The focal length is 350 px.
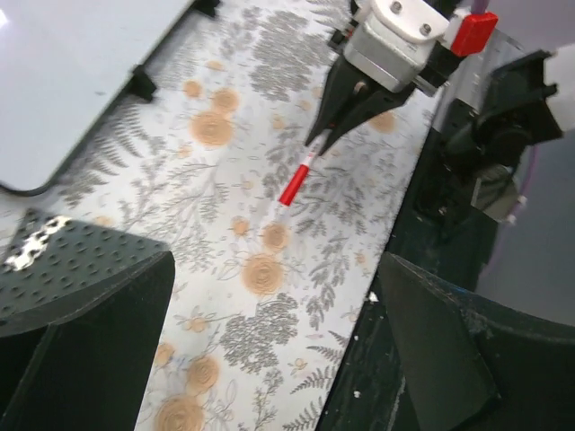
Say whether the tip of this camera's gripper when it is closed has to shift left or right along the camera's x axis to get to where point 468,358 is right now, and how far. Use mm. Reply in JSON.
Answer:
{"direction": "right", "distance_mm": 45}

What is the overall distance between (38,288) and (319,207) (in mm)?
278

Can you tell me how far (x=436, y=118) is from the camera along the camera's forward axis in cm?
48.7

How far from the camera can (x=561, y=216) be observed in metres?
0.487

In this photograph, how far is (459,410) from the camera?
8.4 centimetres

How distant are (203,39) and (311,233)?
0.275m

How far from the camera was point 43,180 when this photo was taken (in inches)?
12.10

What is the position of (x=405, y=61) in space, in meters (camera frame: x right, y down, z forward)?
(0.067, -0.084, 0.187)

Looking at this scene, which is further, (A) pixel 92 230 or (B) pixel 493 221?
(B) pixel 493 221

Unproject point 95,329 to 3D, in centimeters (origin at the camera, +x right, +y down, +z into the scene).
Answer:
(-4.7, 2.8, 8.9)

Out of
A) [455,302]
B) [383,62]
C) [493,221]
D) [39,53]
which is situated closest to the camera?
[455,302]

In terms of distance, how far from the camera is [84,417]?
85 mm

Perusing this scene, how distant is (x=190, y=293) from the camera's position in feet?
1.089

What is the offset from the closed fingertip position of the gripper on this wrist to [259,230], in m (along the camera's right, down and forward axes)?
(-0.021, -0.006, 0.220)

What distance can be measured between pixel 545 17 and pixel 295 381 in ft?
2.120

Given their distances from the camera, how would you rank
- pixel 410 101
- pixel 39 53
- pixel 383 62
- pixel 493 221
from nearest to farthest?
pixel 383 62 < pixel 39 53 < pixel 493 221 < pixel 410 101

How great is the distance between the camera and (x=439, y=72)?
0.194m

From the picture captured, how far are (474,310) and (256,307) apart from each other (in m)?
0.271

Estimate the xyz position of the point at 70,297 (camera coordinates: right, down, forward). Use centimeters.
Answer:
(-5.8, 2.2, 9.7)

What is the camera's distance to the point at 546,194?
19.47 inches

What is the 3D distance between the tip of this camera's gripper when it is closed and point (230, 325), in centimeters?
20.5

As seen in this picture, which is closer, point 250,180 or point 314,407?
point 314,407

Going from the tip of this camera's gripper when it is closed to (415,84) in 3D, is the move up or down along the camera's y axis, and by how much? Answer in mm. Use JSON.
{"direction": "up", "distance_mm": 110}

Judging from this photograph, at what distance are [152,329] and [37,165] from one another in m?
0.257

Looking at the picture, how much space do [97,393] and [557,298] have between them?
1.741 ft

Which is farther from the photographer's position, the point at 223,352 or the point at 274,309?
the point at 274,309

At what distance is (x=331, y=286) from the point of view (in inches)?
14.53
